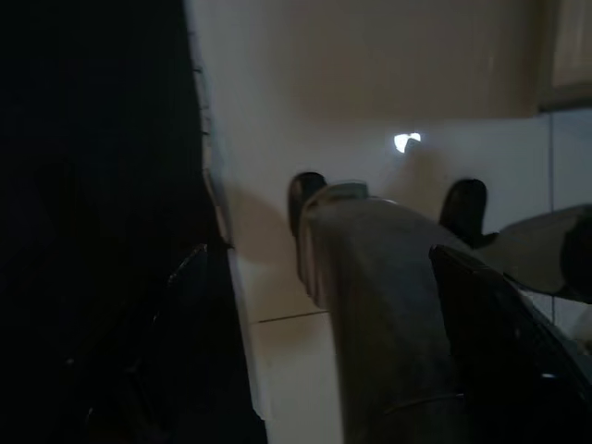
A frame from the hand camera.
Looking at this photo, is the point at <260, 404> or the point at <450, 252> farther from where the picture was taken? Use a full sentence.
Ranking the point at <260, 404> and the point at <450, 252> by depth, the farther comes out as the point at <260, 404>.
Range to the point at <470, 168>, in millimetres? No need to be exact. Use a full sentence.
The image puts the point at <470, 168> at a depth of 598 mm.
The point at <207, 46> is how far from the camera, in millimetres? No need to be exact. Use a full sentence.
The distance from the camera to the point at <207, 46> is 524 mm.
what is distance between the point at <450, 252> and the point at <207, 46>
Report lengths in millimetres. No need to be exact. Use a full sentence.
The vector from the point at <450, 252> to the point at <207, 46> has a length of 525 mm.
